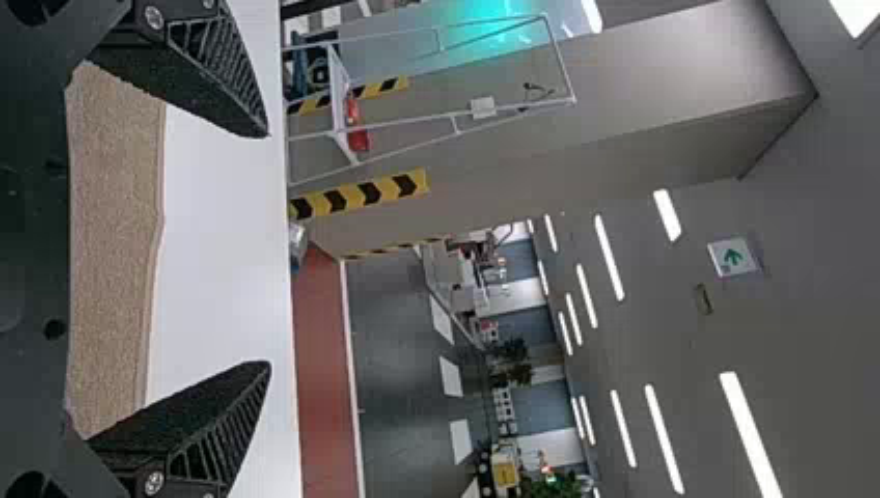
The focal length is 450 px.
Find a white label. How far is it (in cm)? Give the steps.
Location: (735, 262)
Edge pixels: (711, 262), (750, 253)
Apparent span = √((750 − 711)² + (262 − 253)²) = 40 px
Actual span ≈ 24.5 cm
Depth = focal length × actual span / apparent span = 450 × 24.5 / 40 = 275.6 cm
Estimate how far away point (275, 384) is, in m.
0.472
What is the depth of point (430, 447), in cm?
495.9
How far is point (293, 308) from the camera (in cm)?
257.6
